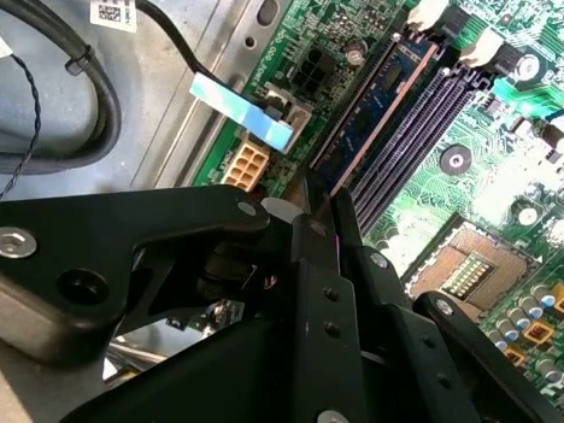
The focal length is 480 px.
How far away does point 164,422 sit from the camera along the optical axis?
0.062 metres

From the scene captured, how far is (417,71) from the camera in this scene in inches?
5.75

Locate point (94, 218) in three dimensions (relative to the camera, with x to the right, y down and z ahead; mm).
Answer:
(-33, 1, 85)

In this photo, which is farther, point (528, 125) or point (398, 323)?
point (528, 125)

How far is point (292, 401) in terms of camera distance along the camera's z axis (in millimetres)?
64

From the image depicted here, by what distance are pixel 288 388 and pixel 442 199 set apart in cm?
13.5

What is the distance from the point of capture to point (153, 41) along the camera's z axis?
174 mm

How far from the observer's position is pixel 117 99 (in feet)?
0.583

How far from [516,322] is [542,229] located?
0.144ft

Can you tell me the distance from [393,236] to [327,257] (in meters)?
0.087

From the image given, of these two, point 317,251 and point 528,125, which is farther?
point 528,125

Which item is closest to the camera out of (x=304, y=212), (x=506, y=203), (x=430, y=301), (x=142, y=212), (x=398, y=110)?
(x=142, y=212)

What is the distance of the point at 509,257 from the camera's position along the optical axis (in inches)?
7.59

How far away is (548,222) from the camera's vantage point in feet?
0.615

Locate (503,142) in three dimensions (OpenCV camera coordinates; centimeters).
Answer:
(8.2, -2.5, 17.3)

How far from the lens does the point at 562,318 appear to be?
209mm

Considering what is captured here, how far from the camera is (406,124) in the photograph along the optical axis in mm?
164

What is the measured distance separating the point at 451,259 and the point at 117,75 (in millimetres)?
150

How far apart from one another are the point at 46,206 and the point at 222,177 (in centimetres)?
9.4

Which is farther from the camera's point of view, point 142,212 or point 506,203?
point 506,203

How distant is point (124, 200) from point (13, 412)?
4.2 centimetres

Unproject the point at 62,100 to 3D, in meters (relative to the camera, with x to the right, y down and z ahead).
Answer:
(-0.084, -0.042, 0.185)

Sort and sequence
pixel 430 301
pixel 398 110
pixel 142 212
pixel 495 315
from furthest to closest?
pixel 495 315 > pixel 398 110 > pixel 430 301 > pixel 142 212
